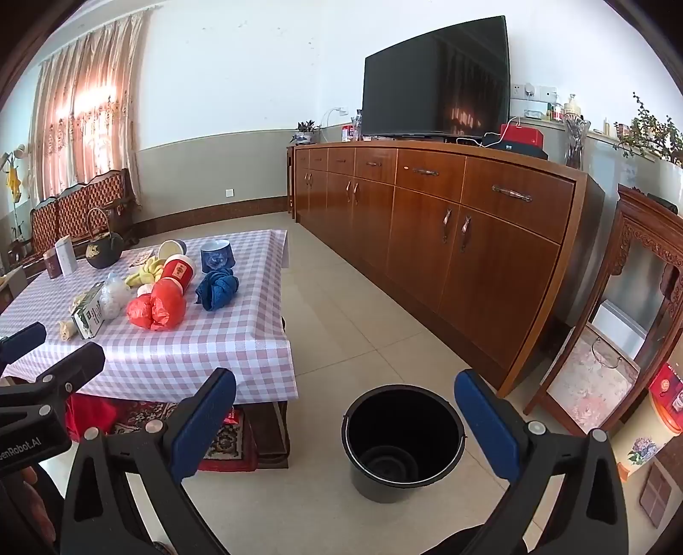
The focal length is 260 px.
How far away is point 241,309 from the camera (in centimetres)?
40.3

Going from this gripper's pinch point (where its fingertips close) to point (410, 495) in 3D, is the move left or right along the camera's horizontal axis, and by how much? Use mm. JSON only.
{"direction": "right", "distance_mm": 167}

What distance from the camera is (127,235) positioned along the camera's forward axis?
192.0 centimetres

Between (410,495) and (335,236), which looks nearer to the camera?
(410,495)

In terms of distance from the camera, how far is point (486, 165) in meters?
0.656

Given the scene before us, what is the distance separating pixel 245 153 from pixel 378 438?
2.851 meters

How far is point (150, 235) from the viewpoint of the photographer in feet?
7.587

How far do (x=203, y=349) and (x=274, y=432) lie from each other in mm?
275

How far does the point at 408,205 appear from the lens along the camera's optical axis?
1049 millimetres

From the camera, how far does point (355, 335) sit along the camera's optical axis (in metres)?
1.080

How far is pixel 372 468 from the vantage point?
23.15 inches

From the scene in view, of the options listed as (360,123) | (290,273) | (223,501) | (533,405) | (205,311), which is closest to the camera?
(205,311)

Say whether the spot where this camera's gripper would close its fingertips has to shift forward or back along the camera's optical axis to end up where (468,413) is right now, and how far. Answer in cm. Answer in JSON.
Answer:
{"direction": "back", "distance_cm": 3.7}

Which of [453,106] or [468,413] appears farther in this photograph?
[453,106]

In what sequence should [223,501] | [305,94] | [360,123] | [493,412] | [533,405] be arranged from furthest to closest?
[305,94]
[360,123]
[533,405]
[223,501]
[493,412]

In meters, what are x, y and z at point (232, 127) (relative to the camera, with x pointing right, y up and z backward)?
(-1.192, 1.784, -2.193)

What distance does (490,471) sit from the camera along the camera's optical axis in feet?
1.759

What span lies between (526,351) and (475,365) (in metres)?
0.253

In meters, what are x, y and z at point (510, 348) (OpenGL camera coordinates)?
(0.545, -0.177, -0.726)

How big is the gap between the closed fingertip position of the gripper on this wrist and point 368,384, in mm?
778

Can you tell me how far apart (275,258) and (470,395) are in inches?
23.79

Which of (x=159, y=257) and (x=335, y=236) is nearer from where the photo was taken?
(x=159, y=257)

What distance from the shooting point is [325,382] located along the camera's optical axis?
85.6 centimetres

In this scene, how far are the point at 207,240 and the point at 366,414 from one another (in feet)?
2.167

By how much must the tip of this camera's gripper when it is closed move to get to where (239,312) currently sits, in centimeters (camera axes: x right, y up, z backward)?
(-16.9, 0.8, -26.9)

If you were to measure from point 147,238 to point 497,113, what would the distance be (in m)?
3.182

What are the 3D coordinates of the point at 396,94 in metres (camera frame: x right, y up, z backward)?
(0.314, 1.206, -1.223)
